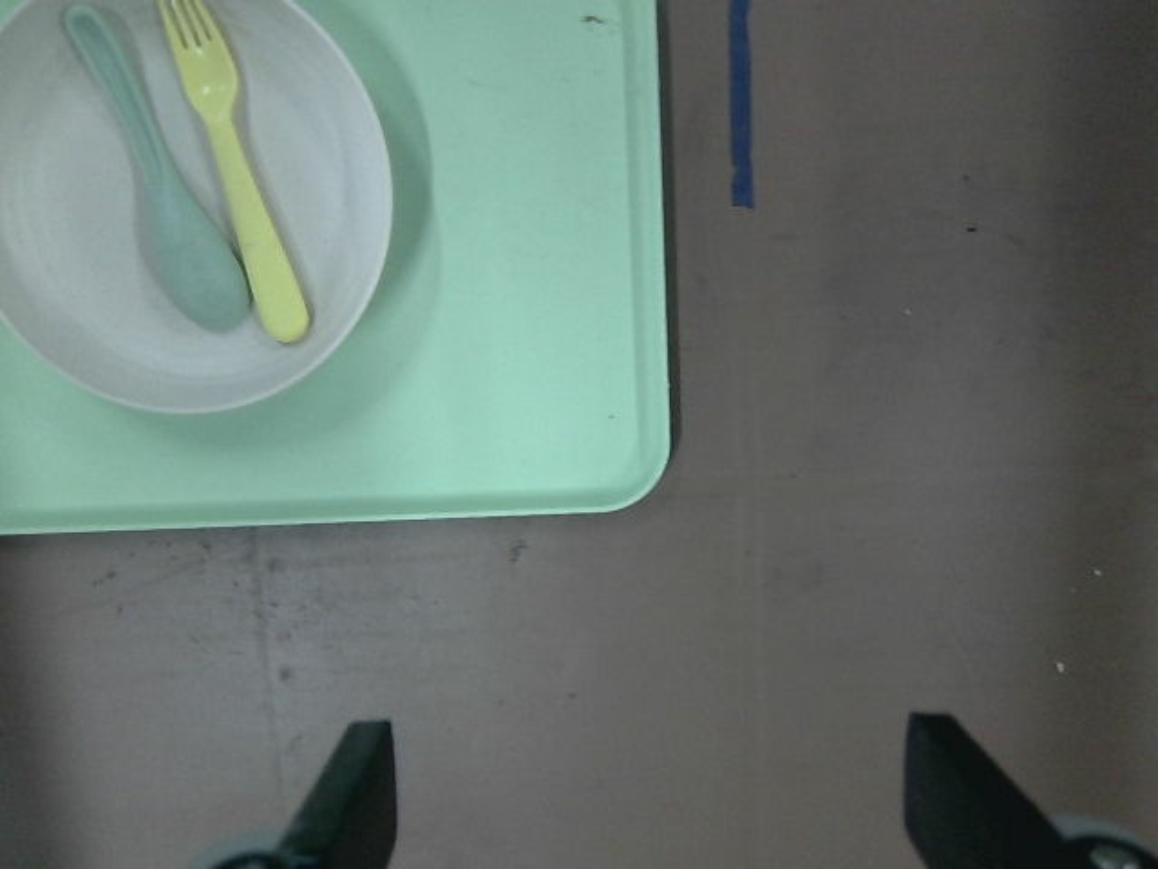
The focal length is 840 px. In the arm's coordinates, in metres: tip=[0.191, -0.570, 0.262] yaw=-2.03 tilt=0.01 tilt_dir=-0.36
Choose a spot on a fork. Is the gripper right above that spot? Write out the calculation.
Fork: pixel (203, 55)
Where the gripper would land: (612, 509)
Gap right in the picture: about -0.181 m
Gap up in the picture: about 0.214 m
Picture right, in the arm's axes = (cos(yaw), sin(yaw)) = (cos(-2.03), sin(-2.03)) = (-0.443, -0.896)
Picture up, in the arm's axes = (-sin(yaw), cos(yaw)) = (0.896, -0.443)
Move = gap right * picture right + gap up * picture up = -0.181 * (-0.443, -0.896) + 0.214 * (0.896, -0.443) = (0.272, 0.067) m
Target = tip + move = (0.191, -0.570) + (0.272, 0.067) = (0.463, -0.503) m
Distance to move = sqrt(0.272^2 + 0.067^2) = 0.280 m
Lined up (within 0.02 m)? 0.280 >= 0.02, so no
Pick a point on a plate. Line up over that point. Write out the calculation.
Plate: pixel (82, 297)
Where the gripper would land: (612, 509)
Gap right in the picture: about -0.250 m
Gap up in the picture: about 0.108 m
Picture right, in the arm's axes = (cos(yaw), sin(yaw)) = (cos(-2.03), sin(-2.03)) = (-0.443, -0.896)
Picture up, in the arm's axes = (-sin(yaw), cos(yaw)) = (0.896, -0.443)
Move = gap right * picture right + gap up * picture up = -0.250 * (-0.443, -0.896) + 0.108 * (0.896, -0.443) = (0.208, 0.176) m
Target = tip + move = (0.191, -0.570) + (0.208, 0.176) = (0.399, -0.394) m
Distance to move = sqrt(0.208^2 + 0.176^2) = 0.272 m
Already lined up (within 0.02 m)? 0.272 >= 0.02, so no
